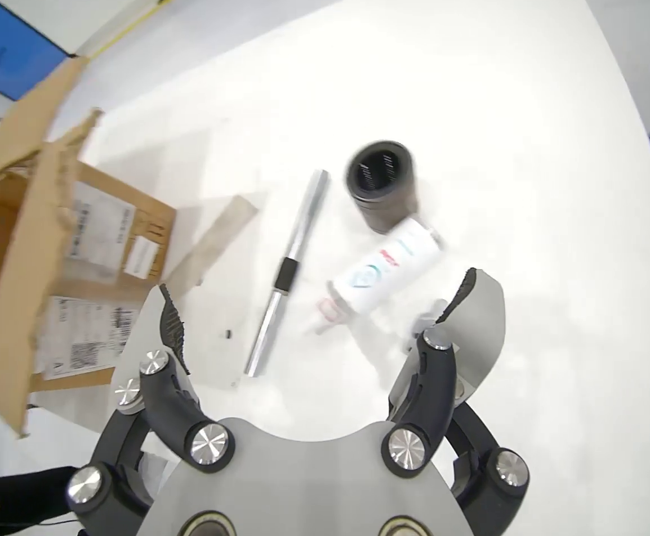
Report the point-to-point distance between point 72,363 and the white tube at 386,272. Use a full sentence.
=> The direct distance between point 72,363 and the white tube at 386,272 works out to 323 mm.
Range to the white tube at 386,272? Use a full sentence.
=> The distance between the lens and the white tube at 386,272 is 212 mm.
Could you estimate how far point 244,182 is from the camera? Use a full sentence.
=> In this image, the depth of point 244,182 is roughly 343 mm.
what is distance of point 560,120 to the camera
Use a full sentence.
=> The distance from the camera to point 560,120 comes out to 222 mm.
